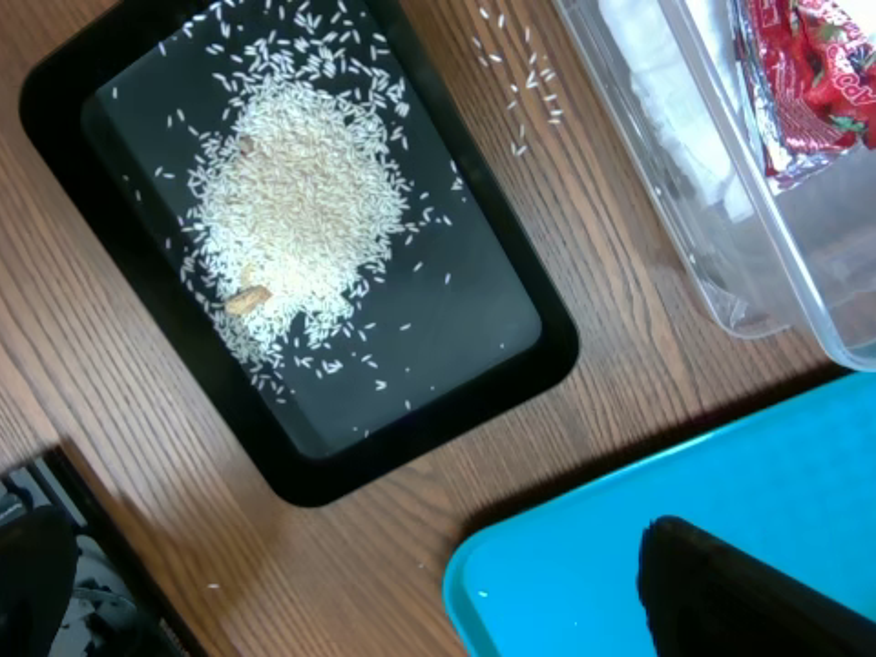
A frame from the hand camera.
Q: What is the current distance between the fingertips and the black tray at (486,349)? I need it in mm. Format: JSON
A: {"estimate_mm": 262}
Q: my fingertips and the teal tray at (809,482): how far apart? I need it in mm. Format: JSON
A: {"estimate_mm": 377}
